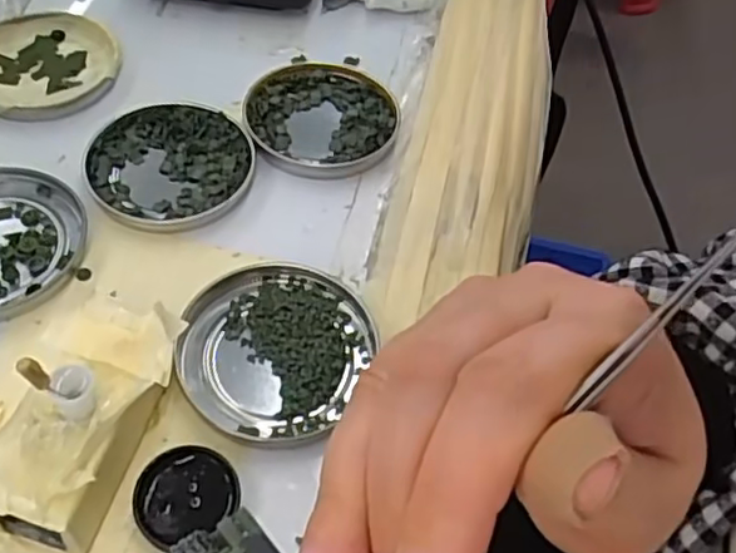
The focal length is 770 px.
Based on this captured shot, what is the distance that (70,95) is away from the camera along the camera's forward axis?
1.270ft

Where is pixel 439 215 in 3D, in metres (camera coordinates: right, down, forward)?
(0.033, -0.029, 0.363)

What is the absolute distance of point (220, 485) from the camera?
0.280m

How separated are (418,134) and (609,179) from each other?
1427mm

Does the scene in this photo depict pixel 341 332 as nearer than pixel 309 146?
Yes

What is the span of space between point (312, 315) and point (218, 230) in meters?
0.065

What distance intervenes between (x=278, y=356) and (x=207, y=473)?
54 millimetres

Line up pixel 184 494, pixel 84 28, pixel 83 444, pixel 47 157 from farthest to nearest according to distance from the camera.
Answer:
1. pixel 84 28
2. pixel 47 157
3. pixel 184 494
4. pixel 83 444

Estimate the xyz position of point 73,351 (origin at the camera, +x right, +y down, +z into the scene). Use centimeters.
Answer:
(-10.4, 2.6, 27.1)

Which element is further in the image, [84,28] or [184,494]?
[84,28]

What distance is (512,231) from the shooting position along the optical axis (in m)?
0.379

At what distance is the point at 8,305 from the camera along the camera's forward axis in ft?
1.032

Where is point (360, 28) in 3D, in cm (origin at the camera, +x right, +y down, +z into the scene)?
(-0.5, -15.0, 45.7)

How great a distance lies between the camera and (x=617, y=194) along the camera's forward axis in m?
1.737

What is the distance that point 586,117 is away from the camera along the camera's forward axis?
1.640 m

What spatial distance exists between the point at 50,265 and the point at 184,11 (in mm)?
195

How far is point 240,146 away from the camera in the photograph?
376mm

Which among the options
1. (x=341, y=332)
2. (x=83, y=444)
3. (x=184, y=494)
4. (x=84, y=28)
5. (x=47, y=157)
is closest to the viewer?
(x=83, y=444)

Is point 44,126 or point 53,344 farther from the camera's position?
point 44,126

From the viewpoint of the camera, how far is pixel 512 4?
0.477 m

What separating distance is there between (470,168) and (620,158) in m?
1.415

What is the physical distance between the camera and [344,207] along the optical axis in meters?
0.368

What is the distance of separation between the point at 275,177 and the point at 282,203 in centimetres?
1.7
